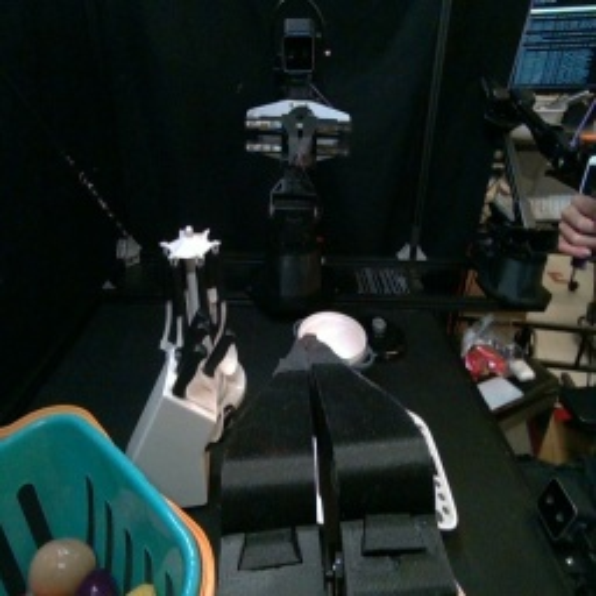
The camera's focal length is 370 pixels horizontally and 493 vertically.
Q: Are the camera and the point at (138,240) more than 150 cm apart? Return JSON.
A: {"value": false}
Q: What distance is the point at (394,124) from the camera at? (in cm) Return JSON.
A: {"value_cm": 89.8}
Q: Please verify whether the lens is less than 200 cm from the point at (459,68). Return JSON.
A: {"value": true}
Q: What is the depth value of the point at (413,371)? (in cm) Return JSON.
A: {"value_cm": 67.0}
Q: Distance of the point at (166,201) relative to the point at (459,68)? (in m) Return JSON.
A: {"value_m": 0.788}
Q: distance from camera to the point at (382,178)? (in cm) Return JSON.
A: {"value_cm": 93.5}
